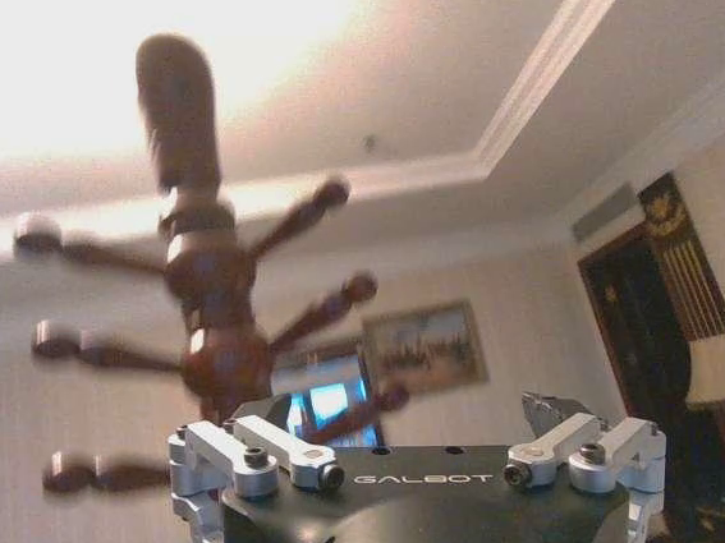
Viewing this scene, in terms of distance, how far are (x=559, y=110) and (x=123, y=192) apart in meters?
2.13

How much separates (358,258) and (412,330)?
26.07 inches

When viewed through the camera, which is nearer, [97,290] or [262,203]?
[262,203]

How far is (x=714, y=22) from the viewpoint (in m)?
1.97

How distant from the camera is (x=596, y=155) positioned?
3.02 meters

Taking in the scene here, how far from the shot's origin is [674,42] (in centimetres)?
205.3

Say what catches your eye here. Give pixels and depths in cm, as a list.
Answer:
- wooden coat stand (206, 295): 46.0 cm

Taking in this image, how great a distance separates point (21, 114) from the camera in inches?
71.95

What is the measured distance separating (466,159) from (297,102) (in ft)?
3.89

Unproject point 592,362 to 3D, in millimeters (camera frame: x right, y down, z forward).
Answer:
(1754, 691, 3747)

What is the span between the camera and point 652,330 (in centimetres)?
350.4

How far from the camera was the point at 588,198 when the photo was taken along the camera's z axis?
11.823ft

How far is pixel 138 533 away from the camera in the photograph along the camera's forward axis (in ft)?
10.20

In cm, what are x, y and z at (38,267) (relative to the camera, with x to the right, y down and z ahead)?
(-172.1, -2.0, 273.3)

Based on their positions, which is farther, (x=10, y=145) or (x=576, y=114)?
(x=576, y=114)

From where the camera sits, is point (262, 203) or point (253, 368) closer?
point (253, 368)

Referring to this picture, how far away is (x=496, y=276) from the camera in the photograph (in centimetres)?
386.1

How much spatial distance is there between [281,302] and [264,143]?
4.942 feet
